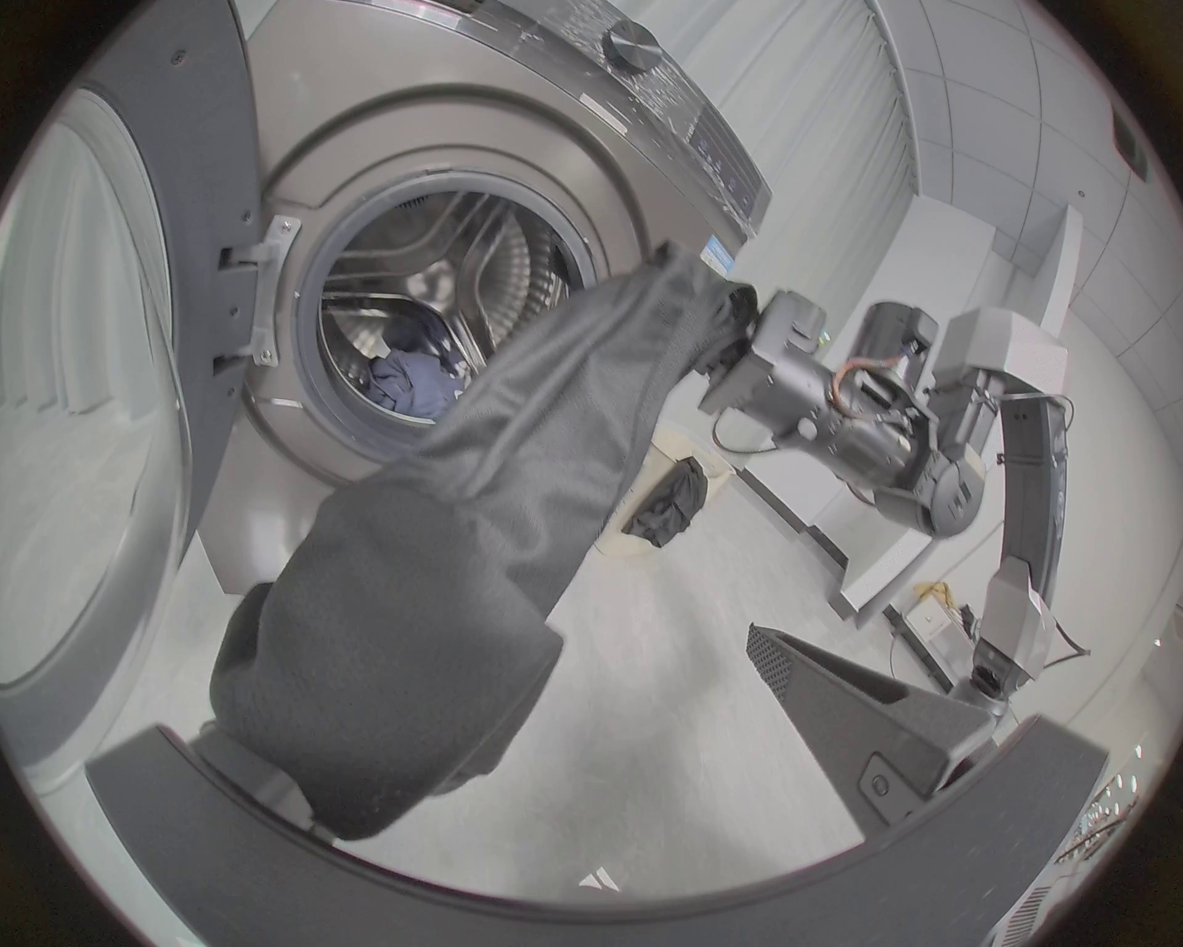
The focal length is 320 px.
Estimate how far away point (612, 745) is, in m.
0.458
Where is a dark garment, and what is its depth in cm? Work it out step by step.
Position in the image: (667, 511)
Endpoints: (653, 490), (690, 520)
Span in the image = √((690 - 653)² + (520 - 490)²) = 48 px
True span ≈ 11.1 cm
Depth = focal length · true span / span in the image = 320 · 11.1 / 48 = 74.0 cm
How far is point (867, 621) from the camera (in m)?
1.268
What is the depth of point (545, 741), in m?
0.419
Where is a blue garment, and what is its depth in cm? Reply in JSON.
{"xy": [408, 383], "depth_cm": 42.8}
